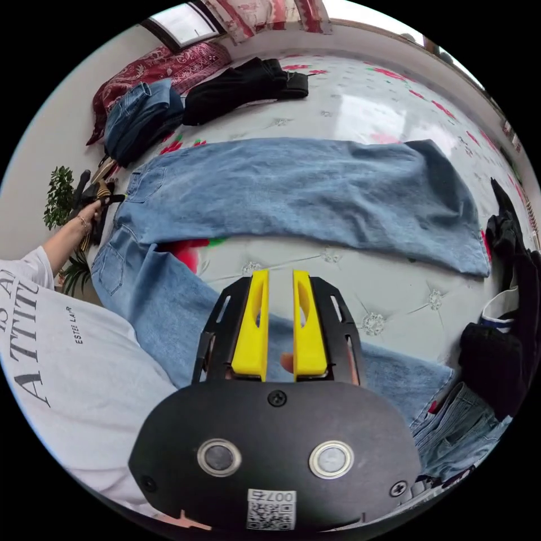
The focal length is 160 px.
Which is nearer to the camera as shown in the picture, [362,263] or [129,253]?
[362,263]

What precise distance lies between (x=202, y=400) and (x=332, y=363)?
0.053 meters

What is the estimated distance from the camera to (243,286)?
10.1 centimetres

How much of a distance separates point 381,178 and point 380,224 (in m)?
0.086

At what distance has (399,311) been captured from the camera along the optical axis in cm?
16.3

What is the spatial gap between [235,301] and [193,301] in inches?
6.87

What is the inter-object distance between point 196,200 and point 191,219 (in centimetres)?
4.1

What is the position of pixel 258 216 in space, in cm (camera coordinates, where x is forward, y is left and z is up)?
(22.4, 1.8, 8.9)

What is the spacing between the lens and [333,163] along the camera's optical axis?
0.681 ft

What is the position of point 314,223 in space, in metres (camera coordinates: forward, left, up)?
(0.204, -0.059, 0.072)

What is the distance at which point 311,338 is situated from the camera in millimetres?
69

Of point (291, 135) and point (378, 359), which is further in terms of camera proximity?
point (291, 135)

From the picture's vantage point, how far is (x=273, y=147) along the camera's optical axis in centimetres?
23.8

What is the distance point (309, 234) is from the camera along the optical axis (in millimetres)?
204

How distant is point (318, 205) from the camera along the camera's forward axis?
20.6cm

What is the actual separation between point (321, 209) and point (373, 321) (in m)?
0.165

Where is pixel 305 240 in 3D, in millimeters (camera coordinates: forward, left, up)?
(204, -45, 48)

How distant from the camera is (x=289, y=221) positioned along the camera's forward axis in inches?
8.36

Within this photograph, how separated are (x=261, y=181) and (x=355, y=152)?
0.577 ft

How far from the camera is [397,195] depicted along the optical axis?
0.582 feet

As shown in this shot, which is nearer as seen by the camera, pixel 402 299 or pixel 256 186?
pixel 402 299
